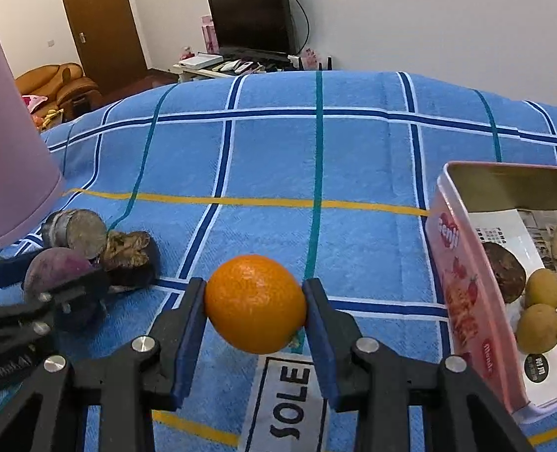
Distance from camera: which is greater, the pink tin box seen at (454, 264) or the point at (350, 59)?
The point at (350, 59), I'd say.

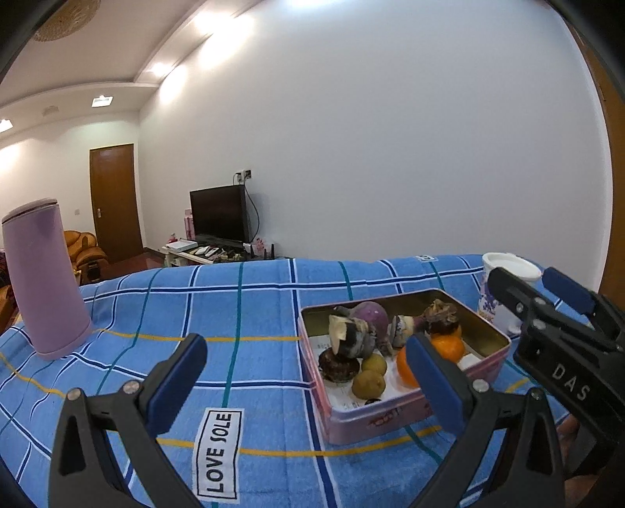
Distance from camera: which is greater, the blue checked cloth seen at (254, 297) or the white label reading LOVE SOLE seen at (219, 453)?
The blue checked cloth, I'd say.

